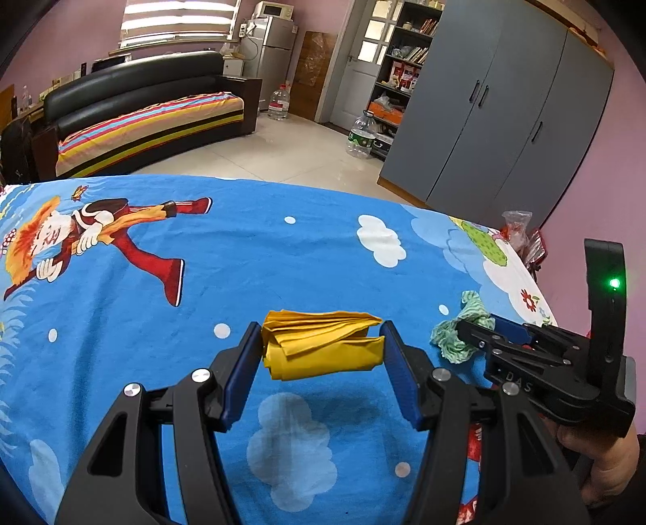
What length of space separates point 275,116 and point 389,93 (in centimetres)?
132.9

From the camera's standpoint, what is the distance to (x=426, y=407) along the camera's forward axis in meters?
0.064

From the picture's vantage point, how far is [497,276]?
11.96 inches

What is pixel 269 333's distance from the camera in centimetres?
10.8

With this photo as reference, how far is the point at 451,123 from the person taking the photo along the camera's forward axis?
123.2cm

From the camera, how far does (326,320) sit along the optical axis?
11.3 cm

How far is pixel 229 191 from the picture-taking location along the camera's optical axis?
28.5cm

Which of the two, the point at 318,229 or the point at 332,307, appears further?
the point at 318,229

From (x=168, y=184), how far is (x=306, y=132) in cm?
244.5

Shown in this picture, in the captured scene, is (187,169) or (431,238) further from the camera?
(187,169)

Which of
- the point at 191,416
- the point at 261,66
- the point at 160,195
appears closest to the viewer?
the point at 191,416

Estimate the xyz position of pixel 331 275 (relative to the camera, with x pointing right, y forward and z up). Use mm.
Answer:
(9, 230, -9)

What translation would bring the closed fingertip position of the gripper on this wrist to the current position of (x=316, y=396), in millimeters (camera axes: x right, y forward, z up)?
(-3, 21, -54)

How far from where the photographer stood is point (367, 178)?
1835 mm

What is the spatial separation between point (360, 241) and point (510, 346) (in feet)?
0.615

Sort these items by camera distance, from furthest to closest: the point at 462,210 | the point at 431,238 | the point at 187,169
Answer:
the point at 462,210, the point at 187,169, the point at 431,238

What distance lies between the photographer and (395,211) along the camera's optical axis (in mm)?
341

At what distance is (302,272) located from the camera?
0.224 metres

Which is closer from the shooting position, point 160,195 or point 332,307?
point 332,307

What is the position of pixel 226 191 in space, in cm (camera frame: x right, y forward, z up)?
(-11.8, 28.3, 9.2)

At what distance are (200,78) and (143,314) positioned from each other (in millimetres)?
2426

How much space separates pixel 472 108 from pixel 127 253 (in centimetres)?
172.8

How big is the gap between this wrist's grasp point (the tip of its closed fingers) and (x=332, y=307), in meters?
0.075

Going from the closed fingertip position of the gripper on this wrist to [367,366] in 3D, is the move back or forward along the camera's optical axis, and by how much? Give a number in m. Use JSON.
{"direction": "back", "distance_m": 0.023}

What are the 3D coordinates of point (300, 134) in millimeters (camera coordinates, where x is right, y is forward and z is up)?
(-210, 2255, 1320)

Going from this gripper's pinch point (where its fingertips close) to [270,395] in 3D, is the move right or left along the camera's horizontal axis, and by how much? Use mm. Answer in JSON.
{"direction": "left", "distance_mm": 33}

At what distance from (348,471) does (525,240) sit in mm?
1705
